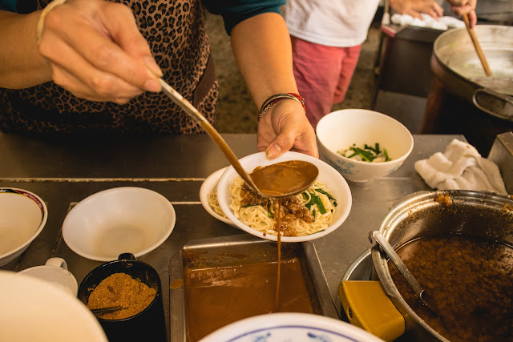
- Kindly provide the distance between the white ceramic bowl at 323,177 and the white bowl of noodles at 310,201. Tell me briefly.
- Looks like 3.9cm.
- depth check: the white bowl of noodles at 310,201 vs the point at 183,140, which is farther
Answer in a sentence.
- The point at 183,140 is more distant.
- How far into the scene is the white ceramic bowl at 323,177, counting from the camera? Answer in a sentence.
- I'd estimate 65.5cm.
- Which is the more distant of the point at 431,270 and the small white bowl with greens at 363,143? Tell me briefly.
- Probably the small white bowl with greens at 363,143.
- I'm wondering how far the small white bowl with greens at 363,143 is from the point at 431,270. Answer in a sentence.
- The distance is about 27.9cm.
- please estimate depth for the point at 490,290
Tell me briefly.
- 56.8cm, roughly.
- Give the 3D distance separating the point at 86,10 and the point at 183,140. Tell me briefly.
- Around 37.5cm, point to point.
